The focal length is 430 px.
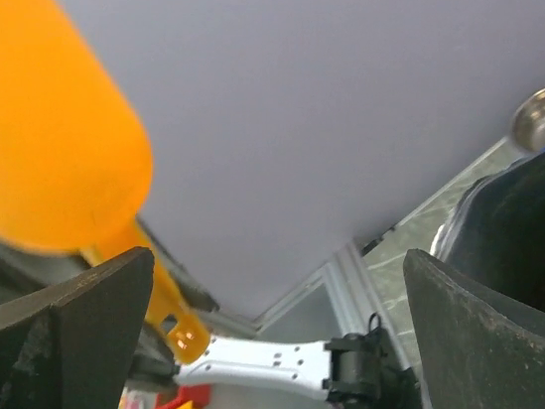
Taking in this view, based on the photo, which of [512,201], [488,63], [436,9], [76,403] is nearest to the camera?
[76,403]

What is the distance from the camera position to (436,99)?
2.228 feet

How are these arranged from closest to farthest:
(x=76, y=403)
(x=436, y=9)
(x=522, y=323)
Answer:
1. (x=522, y=323)
2. (x=76, y=403)
3. (x=436, y=9)

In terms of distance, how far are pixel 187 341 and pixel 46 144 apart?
11.3cm

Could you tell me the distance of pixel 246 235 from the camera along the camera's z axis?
31.34 inches

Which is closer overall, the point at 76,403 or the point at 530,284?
the point at 76,403

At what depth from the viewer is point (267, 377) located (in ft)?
1.775

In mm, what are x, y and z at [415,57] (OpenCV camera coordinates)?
(214, -220, 631)

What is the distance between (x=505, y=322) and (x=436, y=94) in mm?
661

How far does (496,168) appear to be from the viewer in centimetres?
68.6

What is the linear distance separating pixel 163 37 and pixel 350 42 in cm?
25.7

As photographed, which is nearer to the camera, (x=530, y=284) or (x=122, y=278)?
(x=122, y=278)

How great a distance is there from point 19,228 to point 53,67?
49 mm

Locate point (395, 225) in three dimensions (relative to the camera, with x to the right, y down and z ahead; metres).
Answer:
(0.231, 0.040, 0.796)

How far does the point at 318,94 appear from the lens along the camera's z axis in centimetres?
64.7

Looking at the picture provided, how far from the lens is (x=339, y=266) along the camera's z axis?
2.725ft

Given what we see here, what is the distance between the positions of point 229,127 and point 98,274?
0.562 metres

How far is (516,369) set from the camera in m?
0.072

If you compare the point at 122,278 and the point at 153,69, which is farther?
the point at 153,69

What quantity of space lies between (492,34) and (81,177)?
0.674 m

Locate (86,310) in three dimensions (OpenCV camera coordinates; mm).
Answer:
(-44, 25, 104)

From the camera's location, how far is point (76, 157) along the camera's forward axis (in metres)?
0.131

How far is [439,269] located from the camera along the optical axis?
11.5 cm
